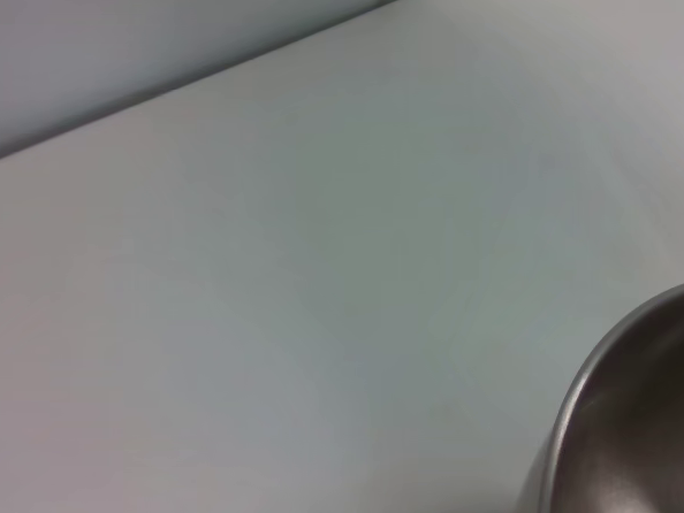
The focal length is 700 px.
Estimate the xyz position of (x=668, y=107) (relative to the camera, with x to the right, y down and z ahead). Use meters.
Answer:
(0.222, -0.102, 0.485)

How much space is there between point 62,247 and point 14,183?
0.147ft

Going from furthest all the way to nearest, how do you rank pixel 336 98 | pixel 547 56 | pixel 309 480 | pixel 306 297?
1. pixel 547 56
2. pixel 336 98
3. pixel 306 297
4. pixel 309 480

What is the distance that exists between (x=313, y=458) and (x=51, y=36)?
220 millimetres

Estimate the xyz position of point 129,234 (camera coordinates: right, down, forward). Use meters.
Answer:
(-0.100, -0.011, 0.330)

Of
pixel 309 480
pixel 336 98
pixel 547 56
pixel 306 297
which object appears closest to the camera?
pixel 309 480

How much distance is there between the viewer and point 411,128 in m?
0.42

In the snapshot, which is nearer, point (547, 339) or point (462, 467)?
point (462, 467)

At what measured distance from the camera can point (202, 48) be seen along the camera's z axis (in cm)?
39.2

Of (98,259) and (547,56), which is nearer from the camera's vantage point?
(98,259)

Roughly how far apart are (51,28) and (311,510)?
0.24 m

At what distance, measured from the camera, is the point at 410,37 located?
47.2 centimetres

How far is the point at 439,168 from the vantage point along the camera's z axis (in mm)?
401

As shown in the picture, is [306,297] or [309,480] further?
[306,297]

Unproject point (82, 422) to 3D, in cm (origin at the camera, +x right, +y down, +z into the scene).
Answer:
(-10.2, 6.6, 27.7)

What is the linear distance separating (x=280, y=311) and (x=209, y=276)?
3.7cm

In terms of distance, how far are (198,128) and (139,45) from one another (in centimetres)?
5.0

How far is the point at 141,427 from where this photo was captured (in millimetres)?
280

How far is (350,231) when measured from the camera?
1.178 ft

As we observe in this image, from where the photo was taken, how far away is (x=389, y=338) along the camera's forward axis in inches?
12.86

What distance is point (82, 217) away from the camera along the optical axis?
1.084 ft

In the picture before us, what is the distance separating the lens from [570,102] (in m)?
0.46

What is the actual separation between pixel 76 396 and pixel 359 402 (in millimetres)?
117
